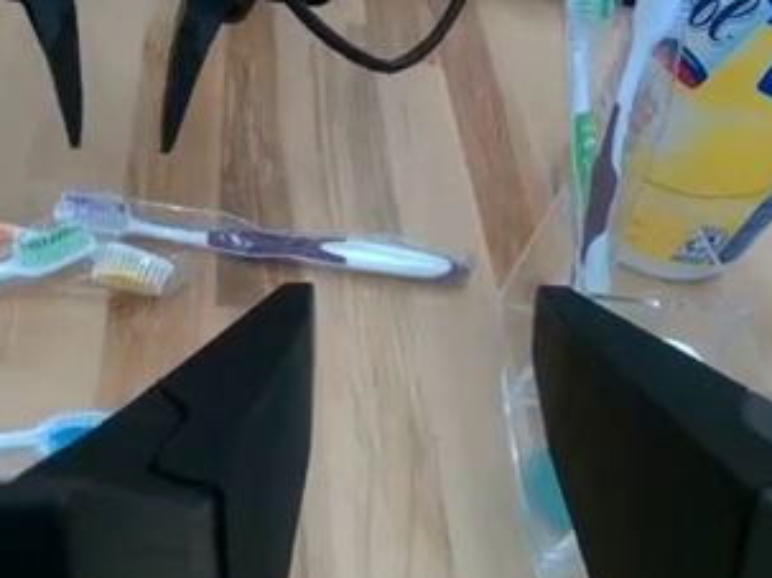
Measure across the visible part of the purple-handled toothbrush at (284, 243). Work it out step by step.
True span ~ 18.3 cm
Opposite edges: (60, 206), (464, 274)
Span in pixels = sqrt((464 - 60)**2 + (274 - 206)**2) = 410 px
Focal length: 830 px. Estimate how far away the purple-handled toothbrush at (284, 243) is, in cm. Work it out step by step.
Distance = focal length * true span / span in pixels = 830 * 18.3 / 410 = 37.0 cm
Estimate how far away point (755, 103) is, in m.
0.34
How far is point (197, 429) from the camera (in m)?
0.07
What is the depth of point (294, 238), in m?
0.38
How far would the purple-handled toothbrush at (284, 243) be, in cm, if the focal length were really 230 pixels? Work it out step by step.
Distance = focal length * true span / span in pixels = 230 * 18.3 / 410 = 10.3 cm
